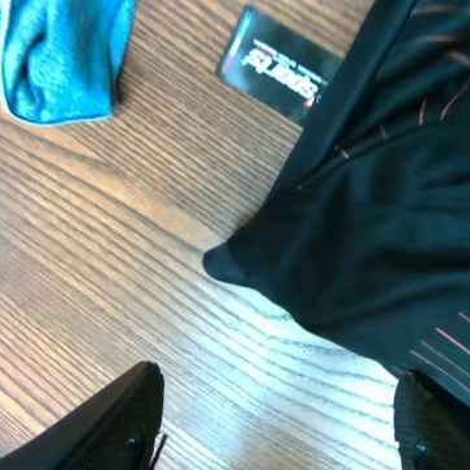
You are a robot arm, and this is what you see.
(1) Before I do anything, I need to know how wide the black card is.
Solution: ~2.9cm
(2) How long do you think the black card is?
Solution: ~4.4cm
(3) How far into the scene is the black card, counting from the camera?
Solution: ~17.0cm
